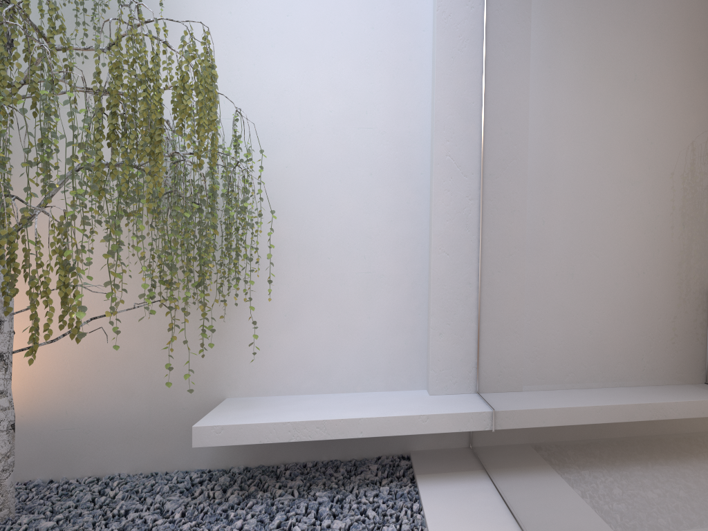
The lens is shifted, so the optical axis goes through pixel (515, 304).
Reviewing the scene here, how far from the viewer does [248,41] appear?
11.0ft

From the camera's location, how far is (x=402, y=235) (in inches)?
142

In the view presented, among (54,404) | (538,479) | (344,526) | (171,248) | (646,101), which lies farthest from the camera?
(54,404)

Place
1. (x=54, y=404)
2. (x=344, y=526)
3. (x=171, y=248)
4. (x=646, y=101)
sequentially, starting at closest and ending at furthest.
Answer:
1. (x=646, y=101)
2. (x=344, y=526)
3. (x=171, y=248)
4. (x=54, y=404)

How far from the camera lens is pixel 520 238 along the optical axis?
2.60m

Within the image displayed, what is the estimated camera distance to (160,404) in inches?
131

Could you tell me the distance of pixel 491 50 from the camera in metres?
3.27

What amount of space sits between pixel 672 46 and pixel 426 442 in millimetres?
2956

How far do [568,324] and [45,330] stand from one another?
1.79m

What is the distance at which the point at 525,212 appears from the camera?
2.52m

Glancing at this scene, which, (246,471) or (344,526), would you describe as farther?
(246,471)

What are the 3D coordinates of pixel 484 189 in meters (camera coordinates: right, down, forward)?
(-0.21, -0.68, 3.44)

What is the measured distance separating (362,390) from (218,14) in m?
2.34

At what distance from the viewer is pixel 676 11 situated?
1.28m

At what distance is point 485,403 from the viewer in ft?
10.8

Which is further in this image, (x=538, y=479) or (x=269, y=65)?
(x=269, y=65)

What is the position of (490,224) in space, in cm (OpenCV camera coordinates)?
(-16, -45, 325)

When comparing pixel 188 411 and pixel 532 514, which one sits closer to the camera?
pixel 532 514

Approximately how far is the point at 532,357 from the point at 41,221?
2.83m

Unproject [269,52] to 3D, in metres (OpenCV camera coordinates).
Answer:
(-1.47, -1.47, 3.38)

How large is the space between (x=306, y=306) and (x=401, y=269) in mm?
600

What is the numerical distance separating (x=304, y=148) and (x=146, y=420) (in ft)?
5.86

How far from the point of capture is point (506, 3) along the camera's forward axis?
2.93 metres
